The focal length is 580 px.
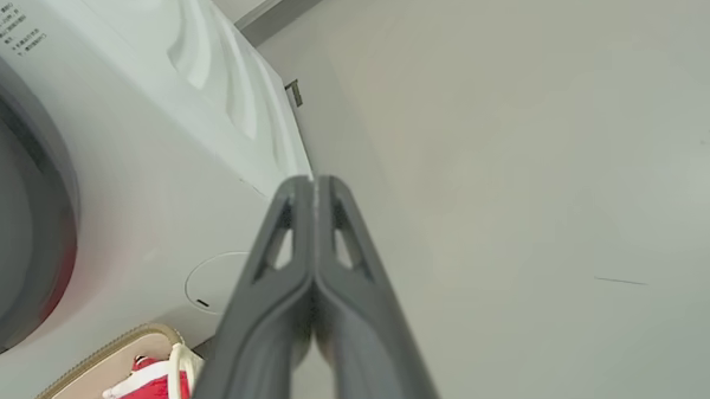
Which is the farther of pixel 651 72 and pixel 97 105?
pixel 651 72

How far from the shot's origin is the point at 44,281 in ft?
1.698

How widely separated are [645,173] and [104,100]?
0.503 meters

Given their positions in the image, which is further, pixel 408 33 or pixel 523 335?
pixel 408 33

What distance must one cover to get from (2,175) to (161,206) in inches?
5.76

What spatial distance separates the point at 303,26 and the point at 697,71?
0.703 m

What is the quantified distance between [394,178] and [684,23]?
1.180 ft

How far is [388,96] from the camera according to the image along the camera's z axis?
2.838 ft

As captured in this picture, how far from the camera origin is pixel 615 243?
0.565 m

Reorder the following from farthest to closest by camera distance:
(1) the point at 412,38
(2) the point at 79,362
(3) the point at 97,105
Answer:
(1) the point at 412,38 → (2) the point at 79,362 → (3) the point at 97,105

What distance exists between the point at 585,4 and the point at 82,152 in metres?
0.628

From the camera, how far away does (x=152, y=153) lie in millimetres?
515

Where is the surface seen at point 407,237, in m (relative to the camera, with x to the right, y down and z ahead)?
(0.058, 0.042, 0.690)

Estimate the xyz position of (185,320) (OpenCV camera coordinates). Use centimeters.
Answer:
(-19.9, 14.0, 66.9)

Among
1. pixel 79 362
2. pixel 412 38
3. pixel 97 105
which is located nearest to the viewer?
pixel 97 105

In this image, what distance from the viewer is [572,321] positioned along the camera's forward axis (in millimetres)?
541

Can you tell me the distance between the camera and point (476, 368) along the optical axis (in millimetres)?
558

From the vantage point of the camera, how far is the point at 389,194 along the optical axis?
0.747m

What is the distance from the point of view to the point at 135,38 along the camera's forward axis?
51.3 cm

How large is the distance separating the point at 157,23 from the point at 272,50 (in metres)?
0.558

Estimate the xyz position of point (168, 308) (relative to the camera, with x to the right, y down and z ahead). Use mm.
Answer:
(-212, 123, 648)

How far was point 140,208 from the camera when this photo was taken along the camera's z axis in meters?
0.549

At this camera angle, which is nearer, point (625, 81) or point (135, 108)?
point (135, 108)
